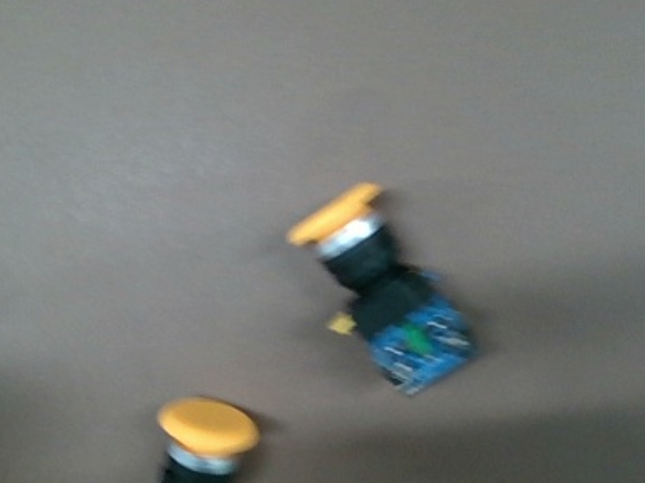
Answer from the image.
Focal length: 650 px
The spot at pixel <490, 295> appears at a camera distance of 271mm.
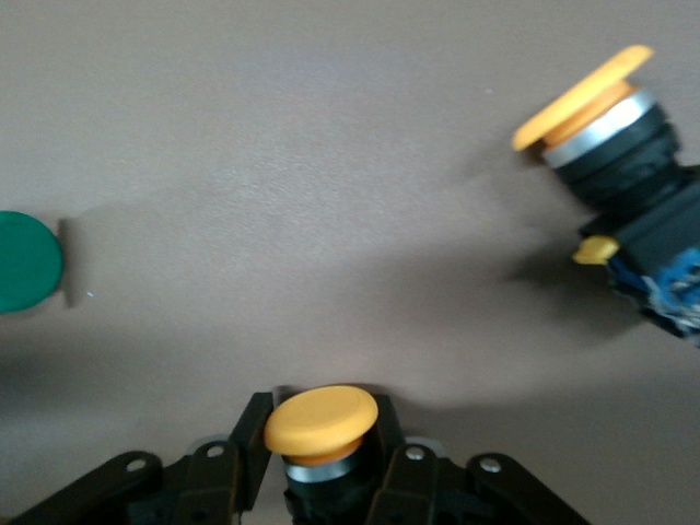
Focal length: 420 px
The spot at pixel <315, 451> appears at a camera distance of 125mm.
